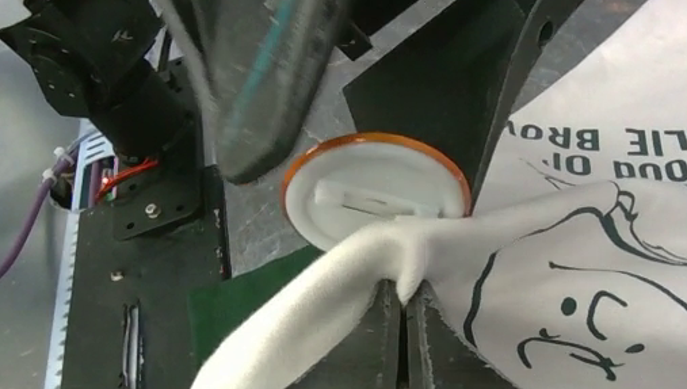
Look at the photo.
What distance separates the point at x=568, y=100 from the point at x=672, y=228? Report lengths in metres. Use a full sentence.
The straight-line distance between the point at x=568, y=100 and the point at x=672, y=228 is 0.132 metres.
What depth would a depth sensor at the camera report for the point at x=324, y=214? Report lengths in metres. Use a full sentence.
The estimated depth of the point at x=324, y=214 from the camera is 0.150 metres.
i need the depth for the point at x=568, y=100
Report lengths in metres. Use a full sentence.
The estimated depth of the point at x=568, y=100 from the camera is 0.391 metres.
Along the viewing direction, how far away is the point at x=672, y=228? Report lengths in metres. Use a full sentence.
The z-distance from the camera to the point at x=672, y=228 is 0.289 metres.
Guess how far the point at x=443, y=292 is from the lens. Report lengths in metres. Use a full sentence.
The photo places the point at x=443, y=292 at a depth of 0.152 metres.
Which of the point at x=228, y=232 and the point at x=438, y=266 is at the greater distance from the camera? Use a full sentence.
In terms of distance to the camera, between the point at x=228, y=232 and the point at x=438, y=266 the larger belongs to the point at x=228, y=232.
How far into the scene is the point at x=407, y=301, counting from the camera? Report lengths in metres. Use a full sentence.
The point at x=407, y=301 appears at a camera distance of 0.127 metres.
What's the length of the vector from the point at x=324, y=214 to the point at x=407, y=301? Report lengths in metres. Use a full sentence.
The vector from the point at x=324, y=214 to the point at x=407, y=301 has a length of 0.035 metres.
